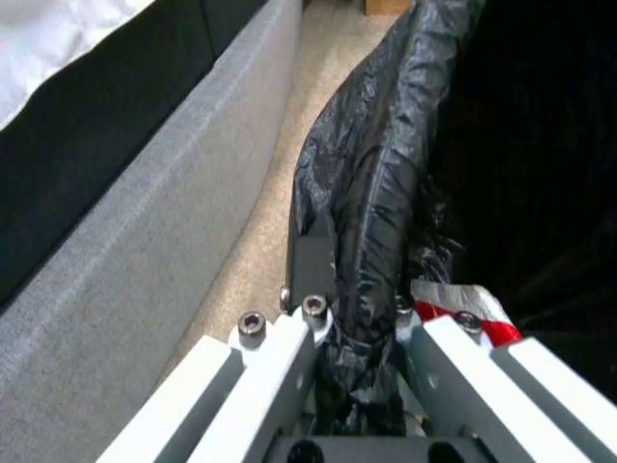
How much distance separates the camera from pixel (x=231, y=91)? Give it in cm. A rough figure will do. approximately 43 cm
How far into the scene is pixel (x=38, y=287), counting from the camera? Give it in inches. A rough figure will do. approximately 9 in
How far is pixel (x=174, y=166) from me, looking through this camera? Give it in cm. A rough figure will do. approximately 34 cm
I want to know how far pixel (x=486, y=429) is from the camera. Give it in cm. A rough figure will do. approximately 6 cm
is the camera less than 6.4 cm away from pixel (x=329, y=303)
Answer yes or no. no
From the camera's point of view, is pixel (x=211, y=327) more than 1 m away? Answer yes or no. no
